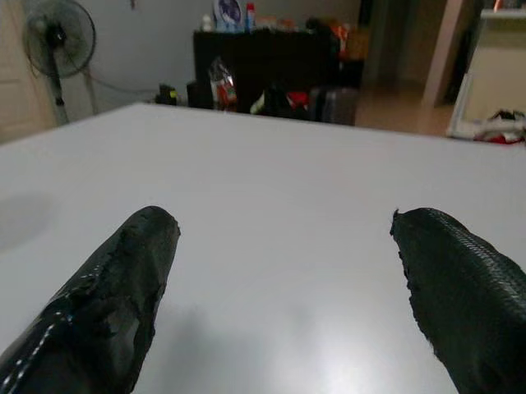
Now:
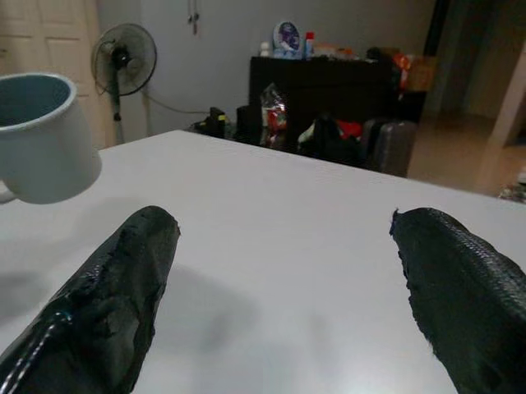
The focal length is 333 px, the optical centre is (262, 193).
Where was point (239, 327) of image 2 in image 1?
[237, 242]
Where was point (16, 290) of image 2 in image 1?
[35, 239]
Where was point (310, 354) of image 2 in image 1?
[295, 251]
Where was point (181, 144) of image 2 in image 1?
[142, 117]
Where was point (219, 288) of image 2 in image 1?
[213, 219]
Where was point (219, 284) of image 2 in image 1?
[213, 217]
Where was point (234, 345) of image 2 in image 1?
[236, 253]
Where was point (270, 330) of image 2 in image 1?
[262, 241]
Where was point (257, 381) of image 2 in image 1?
[259, 271]
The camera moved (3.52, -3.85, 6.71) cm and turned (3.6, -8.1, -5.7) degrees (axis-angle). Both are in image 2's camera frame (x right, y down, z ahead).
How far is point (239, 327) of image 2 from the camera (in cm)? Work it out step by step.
Match in image 1: (237, 242)
Lens distortion: small
Without the rotation = (237, 242) rotated by (-3.6, 8.1, 5.7) degrees = (278, 263)
Disparity in y = 263 - 327 = -64 px
Pixels from centre = 263 - 193 = 70 px
Depth = (focal length * move down - pixels from centre * move ahead) / disparity = (333 * (-3.85) - 70 * 6.71) / (-64) = (-1282.05 - 469.7) / (-64) = -1751.75 / (-64) = 27.4 cm
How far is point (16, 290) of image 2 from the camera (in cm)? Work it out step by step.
Match in image 1: (35, 239)
Lens distortion: small
Without the rotation = (35, 239) rotated by (-3.6, 8.1, 5.7) degrees = (93, 237)
Disparity in x = 93 - 16 = 77 px
Pixels from centre = 93 - 262 = -169 px
Depth = (focal length * move right - pixels from centre * move ahead) / disparity = (333 * 3.52 - (-169) * 6.71) / 77 = (1172.16 - (-1133.99)) / 77 = 2306.15 / 77 = 30.0 cm
